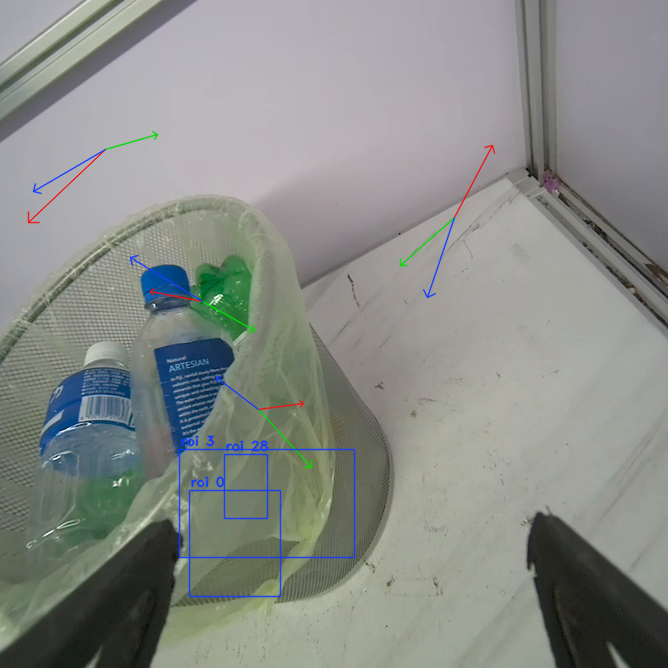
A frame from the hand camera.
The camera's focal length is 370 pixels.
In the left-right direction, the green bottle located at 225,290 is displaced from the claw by 10.3 centimeters left.
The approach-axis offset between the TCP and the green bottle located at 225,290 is 22.2 centimeters.
